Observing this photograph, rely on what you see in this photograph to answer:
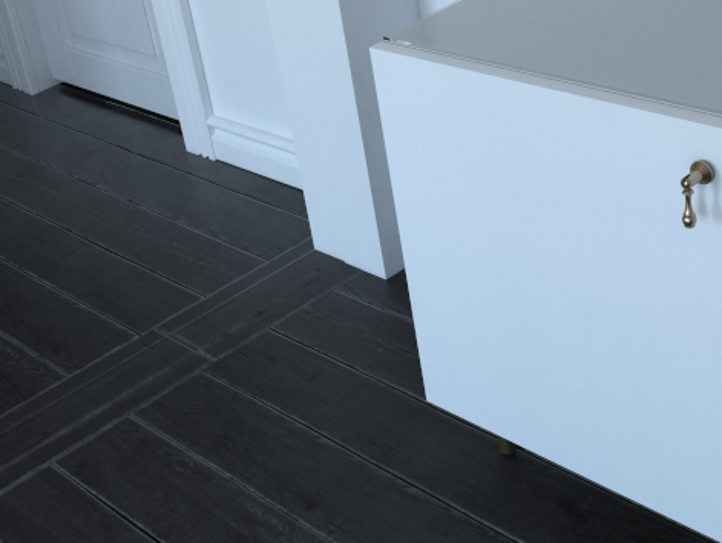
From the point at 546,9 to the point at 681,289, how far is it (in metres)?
5.56

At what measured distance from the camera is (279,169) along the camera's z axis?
322 centimetres

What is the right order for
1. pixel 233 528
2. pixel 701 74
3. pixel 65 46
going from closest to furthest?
pixel 233 528 < pixel 65 46 < pixel 701 74

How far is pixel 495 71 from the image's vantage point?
174 centimetres

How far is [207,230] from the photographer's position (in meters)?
3.09

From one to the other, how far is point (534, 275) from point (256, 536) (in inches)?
25.7

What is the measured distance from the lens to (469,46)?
6936 millimetres

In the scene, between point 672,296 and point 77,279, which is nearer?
point 672,296

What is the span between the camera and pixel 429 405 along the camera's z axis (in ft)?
7.83

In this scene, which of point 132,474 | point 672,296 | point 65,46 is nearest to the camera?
point 672,296

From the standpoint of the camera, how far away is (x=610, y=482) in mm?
1929

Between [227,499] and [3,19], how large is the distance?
221 cm

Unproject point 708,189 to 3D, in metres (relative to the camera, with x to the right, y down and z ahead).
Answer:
(0.40, -0.09, 1.55)

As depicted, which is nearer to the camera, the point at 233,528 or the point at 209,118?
the point at 233,528

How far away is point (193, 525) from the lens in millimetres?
2198

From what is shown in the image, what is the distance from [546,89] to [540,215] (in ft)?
0.62

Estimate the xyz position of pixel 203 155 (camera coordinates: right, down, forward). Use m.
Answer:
(-0.41, -0.30, 3.44)

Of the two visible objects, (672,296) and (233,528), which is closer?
(672,296)

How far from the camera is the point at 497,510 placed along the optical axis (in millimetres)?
2120

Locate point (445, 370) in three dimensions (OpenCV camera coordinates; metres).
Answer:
(0.13, 0.15, 2.11)

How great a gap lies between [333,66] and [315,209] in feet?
1.25

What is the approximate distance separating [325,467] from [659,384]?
0.70 meters

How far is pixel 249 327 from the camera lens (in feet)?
8.83
